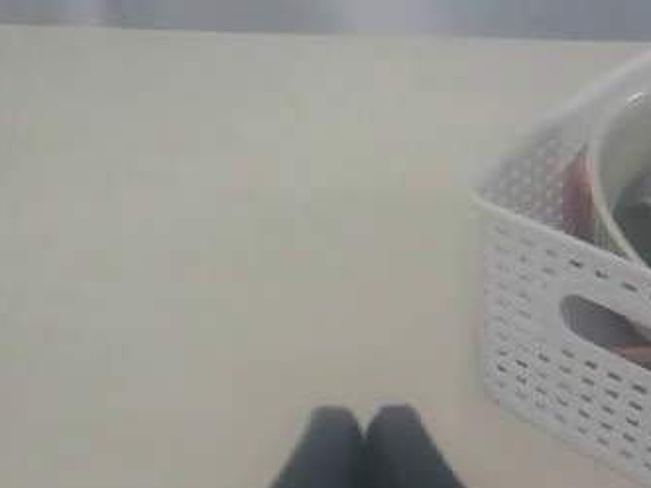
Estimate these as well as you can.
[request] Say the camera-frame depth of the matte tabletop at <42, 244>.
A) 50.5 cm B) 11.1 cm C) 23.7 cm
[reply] A
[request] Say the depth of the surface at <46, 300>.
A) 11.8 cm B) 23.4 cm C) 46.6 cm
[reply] C
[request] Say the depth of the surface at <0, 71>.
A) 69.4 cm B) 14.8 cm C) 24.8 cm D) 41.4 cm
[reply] A
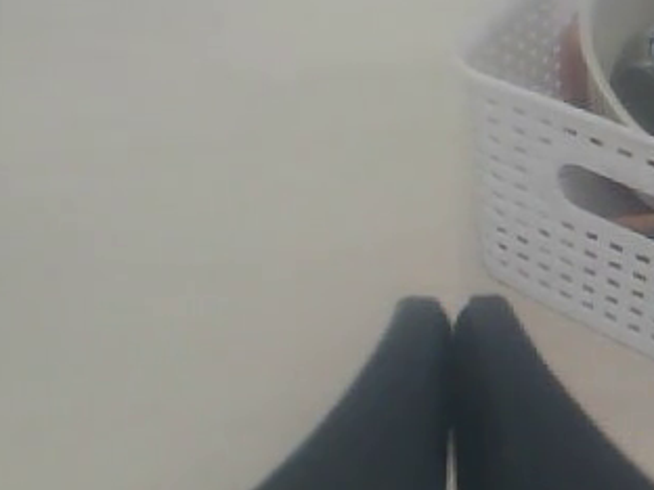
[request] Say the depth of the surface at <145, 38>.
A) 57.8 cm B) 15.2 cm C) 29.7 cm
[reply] A
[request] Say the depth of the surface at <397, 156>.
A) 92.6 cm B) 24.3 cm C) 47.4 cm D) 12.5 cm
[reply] C
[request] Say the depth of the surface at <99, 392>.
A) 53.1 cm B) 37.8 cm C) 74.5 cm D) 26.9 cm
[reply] B
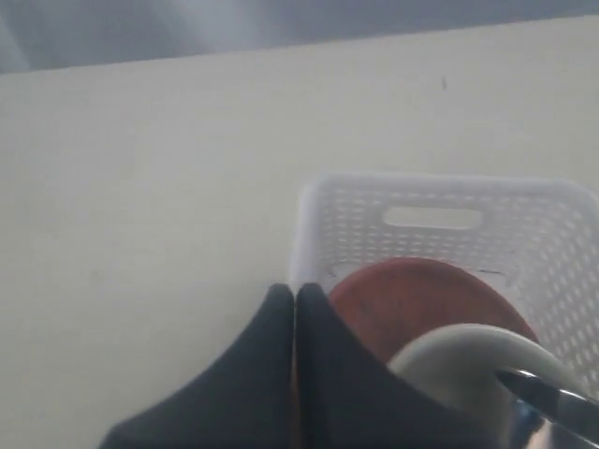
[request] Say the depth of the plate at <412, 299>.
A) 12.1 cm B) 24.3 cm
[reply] B
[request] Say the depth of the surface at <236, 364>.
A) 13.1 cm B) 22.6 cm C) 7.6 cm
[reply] C
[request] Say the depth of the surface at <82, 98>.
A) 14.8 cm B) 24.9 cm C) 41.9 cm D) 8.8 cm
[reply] C
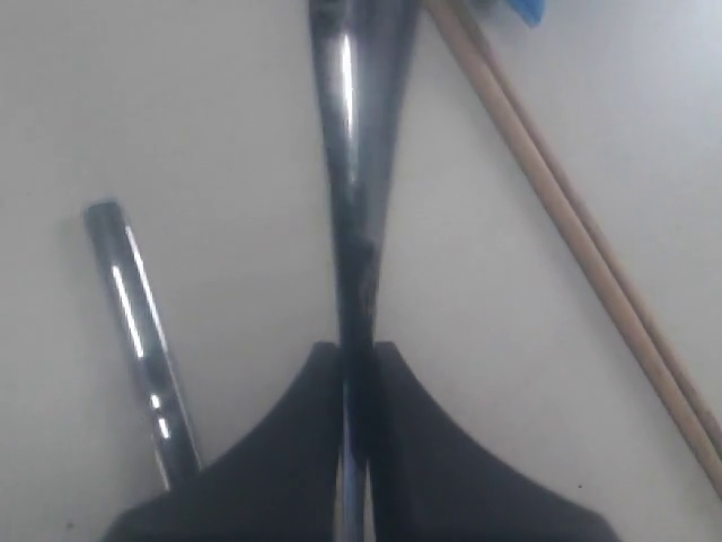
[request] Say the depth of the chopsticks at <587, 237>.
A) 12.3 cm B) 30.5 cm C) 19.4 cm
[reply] C
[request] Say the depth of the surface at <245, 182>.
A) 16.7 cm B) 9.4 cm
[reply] A
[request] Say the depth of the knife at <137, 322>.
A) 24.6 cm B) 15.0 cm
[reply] B
